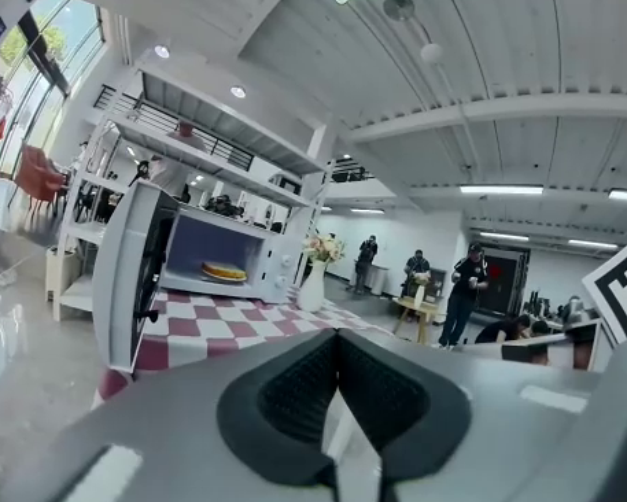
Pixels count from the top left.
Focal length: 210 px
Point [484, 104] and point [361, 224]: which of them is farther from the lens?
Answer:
point [361, 224]
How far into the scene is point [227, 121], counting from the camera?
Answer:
5.1 feet
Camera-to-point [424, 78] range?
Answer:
4.7 feet
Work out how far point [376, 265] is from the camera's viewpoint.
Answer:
16.1 feet
